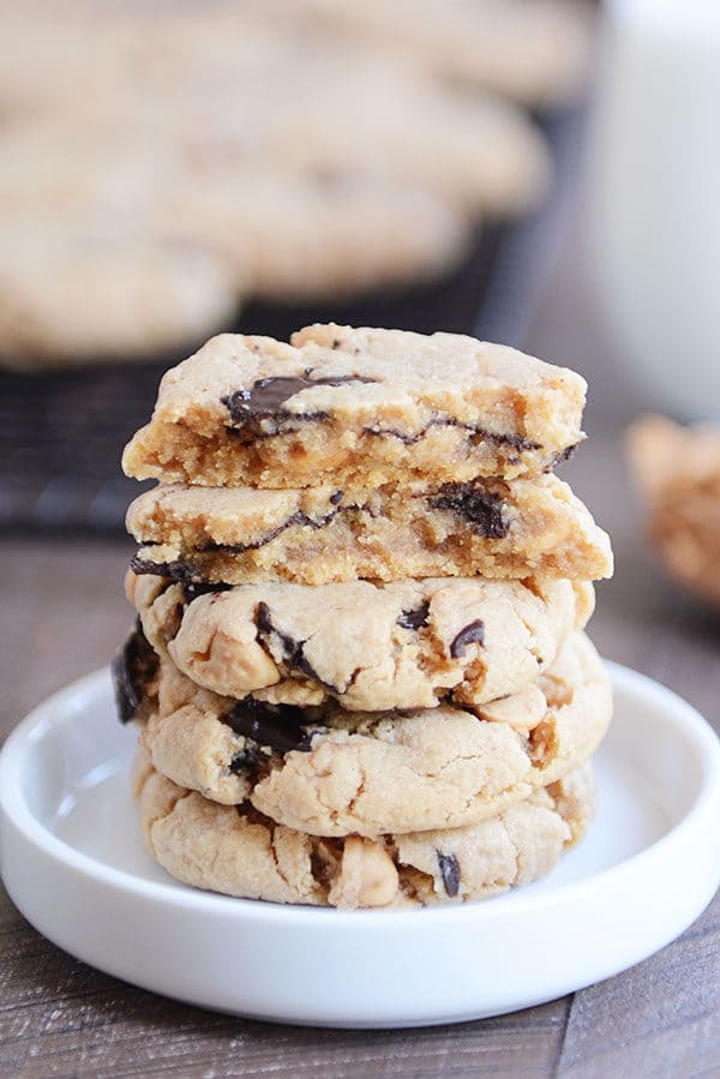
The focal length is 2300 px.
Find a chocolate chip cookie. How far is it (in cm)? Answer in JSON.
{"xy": [379, 751], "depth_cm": 36.4}
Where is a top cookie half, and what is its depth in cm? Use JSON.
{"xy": [357, 411], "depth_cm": 35.9}
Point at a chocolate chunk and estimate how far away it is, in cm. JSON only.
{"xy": [277, 394], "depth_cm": 36.5}
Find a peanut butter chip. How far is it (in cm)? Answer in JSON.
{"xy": [516, 709], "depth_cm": 37.3}
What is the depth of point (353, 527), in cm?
37.2
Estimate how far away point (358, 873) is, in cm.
36.3
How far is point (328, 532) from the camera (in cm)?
37.0
